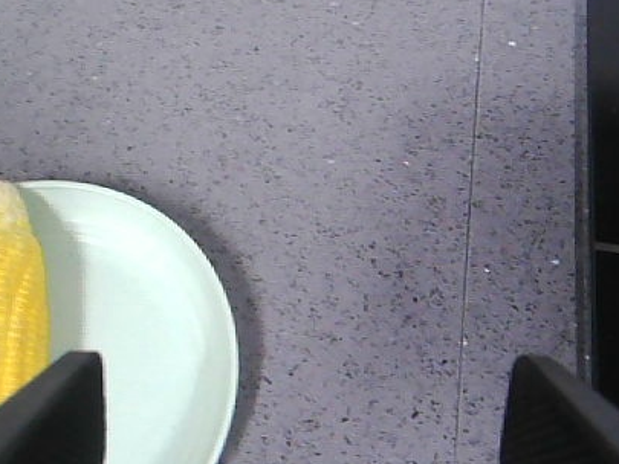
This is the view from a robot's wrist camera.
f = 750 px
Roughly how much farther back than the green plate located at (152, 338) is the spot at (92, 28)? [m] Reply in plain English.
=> About 0.097 m.
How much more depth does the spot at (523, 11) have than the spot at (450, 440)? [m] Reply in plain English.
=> Roughly 0.110 m.
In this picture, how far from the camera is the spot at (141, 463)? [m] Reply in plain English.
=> About 0.333 m.
